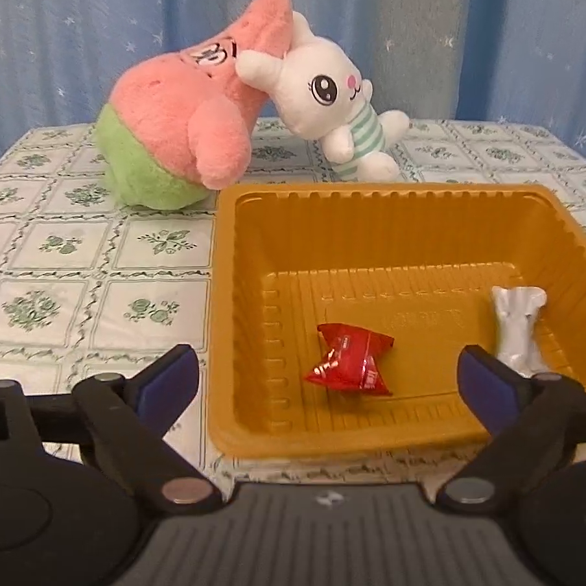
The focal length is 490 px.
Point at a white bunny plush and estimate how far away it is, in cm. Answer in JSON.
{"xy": [318, 92], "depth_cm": 42.7}
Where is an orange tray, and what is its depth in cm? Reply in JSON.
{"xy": [401, 261], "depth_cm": 38.7}
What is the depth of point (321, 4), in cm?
69.2
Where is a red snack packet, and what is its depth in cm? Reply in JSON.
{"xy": [347, 367], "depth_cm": 27.2}
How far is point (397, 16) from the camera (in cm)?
63.2
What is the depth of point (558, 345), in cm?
33.1
